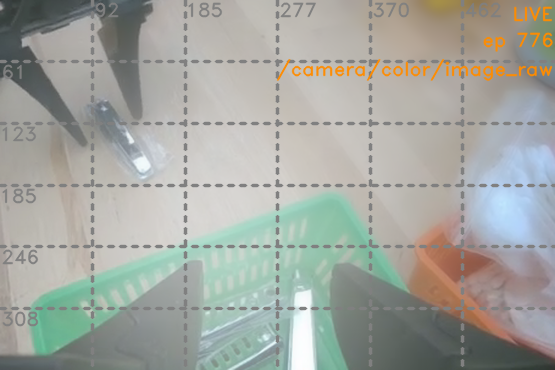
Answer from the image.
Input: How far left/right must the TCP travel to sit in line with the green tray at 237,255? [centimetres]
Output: 0.5 left
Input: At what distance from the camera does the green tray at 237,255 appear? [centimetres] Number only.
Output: 18.9
